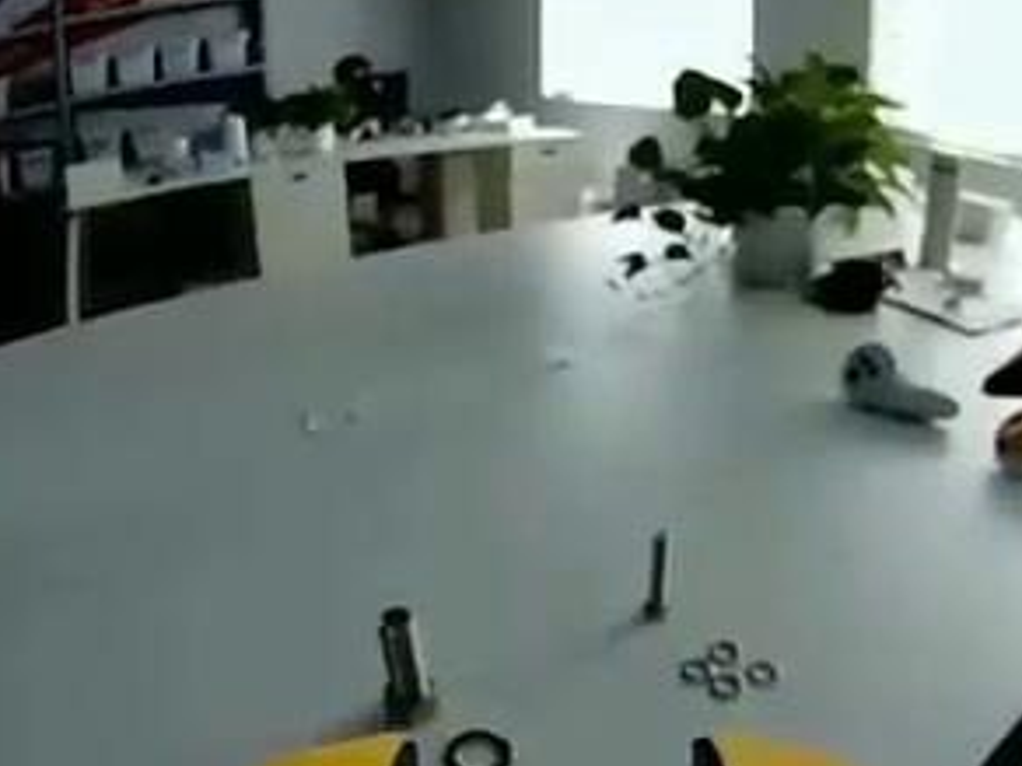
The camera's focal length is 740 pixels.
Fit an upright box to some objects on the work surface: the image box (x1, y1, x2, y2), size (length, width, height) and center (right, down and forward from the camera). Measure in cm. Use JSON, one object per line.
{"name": "metal cylinder", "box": [378, 609, 434, 728], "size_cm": [2.5, 0.9, 6.2], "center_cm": [-5.4, 14.5, 34.9]}

